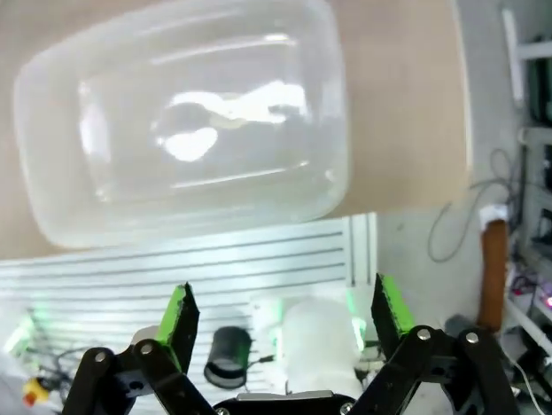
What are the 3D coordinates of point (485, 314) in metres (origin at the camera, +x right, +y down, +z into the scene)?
(1.121, 0.569, 1.404)

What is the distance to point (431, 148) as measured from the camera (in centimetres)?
36.4

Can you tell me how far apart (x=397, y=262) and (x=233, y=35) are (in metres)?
1.26

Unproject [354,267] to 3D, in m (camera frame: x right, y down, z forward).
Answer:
(0.142, 0.108, 0.562)

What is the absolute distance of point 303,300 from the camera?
57.8cm

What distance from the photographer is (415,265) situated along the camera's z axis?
53.47 inches

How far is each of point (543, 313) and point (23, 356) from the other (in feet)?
7.79

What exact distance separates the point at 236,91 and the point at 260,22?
3.47 inches

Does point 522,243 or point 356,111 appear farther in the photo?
point 522,243

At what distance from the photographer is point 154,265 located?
55.9cm

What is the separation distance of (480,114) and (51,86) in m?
1.45

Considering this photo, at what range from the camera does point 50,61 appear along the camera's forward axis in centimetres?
28.6

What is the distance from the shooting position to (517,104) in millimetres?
1105

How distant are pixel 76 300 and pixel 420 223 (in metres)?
1.29

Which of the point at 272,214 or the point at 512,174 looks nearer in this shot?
the point at 272,214

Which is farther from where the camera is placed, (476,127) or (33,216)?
(476,127)

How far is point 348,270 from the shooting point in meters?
0.56

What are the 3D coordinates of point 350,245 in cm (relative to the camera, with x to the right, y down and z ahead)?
(13.0, 6.6, 55.1)

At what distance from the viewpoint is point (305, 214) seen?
28.6 cm

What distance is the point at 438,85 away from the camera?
0.34 metres

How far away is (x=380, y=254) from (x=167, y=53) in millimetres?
1229

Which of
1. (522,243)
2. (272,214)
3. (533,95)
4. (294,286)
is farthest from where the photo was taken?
(522,243)

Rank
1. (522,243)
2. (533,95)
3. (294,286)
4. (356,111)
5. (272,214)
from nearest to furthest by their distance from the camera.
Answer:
(272,214), (356,111), (294,286), (533,95), (522,243)
